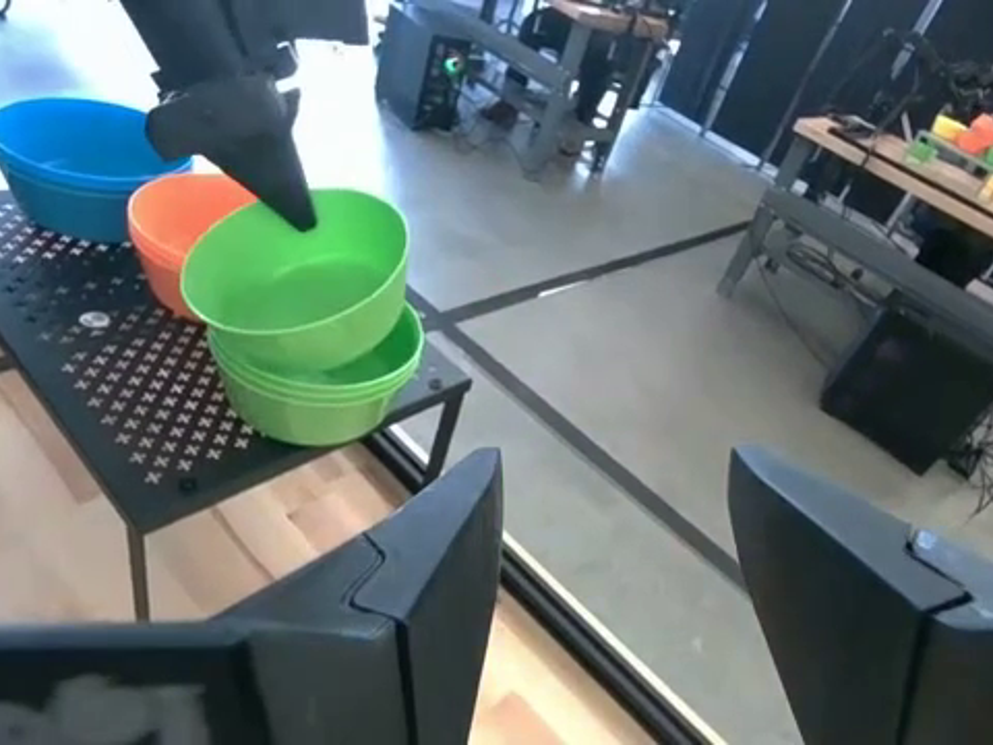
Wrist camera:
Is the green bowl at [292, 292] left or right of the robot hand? Left
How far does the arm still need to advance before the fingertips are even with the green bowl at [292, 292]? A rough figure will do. 30 cm
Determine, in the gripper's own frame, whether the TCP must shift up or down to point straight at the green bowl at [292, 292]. Down
